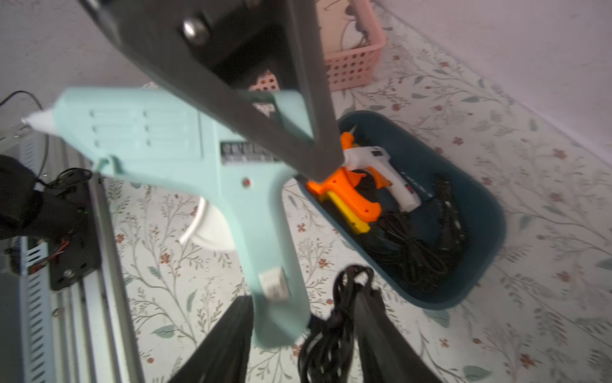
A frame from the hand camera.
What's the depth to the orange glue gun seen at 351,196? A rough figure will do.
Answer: approx. 29 centimeters
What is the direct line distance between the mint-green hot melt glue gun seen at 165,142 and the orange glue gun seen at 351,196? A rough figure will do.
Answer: approx. 24 centimeters
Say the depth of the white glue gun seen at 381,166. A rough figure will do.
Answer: approx. 31 centimeters
